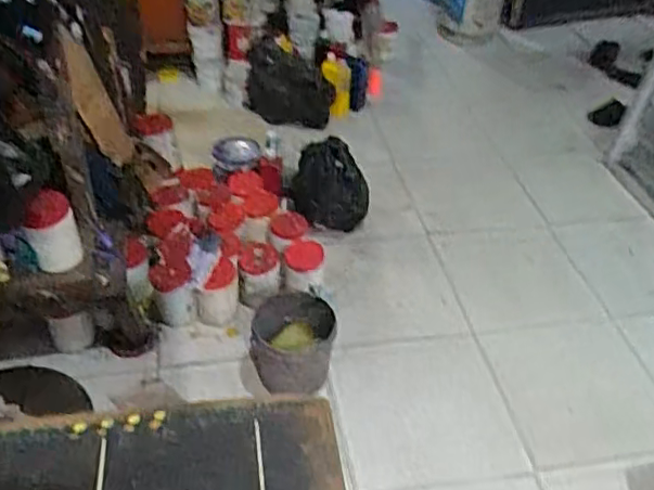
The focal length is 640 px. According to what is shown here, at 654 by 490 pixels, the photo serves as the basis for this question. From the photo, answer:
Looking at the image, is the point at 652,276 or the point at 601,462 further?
the point at 652,276

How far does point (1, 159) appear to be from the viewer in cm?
116.8

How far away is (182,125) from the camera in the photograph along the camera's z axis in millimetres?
2512

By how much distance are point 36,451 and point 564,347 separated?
1.439 metres

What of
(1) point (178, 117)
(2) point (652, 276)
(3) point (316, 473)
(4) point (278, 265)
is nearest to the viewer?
(3) point (316, 473)

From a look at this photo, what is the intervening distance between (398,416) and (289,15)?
5.480 feet

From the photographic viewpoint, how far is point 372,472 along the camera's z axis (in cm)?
138.5

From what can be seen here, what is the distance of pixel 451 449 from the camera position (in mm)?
1441

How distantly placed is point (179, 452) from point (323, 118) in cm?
190.4

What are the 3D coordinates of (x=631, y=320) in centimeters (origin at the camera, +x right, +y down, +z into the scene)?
(80.1, 19.9, 166.4)

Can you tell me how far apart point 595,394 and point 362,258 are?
0.724m

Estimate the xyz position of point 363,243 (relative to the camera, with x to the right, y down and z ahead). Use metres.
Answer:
(0.110, -0.003, 1.902)

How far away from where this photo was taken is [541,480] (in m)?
1.379

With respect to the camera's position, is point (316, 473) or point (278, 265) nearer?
point (316, 473)

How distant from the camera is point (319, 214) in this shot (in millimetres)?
1921

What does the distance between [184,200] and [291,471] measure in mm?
1458

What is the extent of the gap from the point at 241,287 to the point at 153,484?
122.6cm

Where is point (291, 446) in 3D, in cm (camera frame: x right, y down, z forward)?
(-2.4, 13.4, 41.8)

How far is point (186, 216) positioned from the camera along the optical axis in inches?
70.17

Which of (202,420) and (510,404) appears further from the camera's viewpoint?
(510,404)

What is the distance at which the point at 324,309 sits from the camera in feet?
5.029

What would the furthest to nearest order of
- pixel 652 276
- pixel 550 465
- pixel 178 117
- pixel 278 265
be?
pixel 178 117
pixel 652 276
pixel 278 265
pixel 550 465

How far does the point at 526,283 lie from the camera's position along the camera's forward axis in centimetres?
177.8
